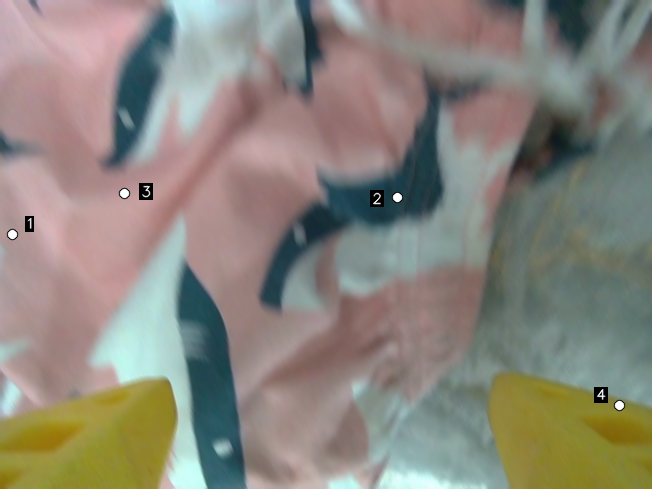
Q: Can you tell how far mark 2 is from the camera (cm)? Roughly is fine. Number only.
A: 12
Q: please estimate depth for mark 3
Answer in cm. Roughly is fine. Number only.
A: 16
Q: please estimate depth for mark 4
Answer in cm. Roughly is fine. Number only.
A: 7
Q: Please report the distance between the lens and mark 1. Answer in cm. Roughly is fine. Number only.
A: 17
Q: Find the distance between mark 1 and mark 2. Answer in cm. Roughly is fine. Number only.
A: 16
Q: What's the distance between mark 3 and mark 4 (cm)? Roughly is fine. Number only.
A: 17
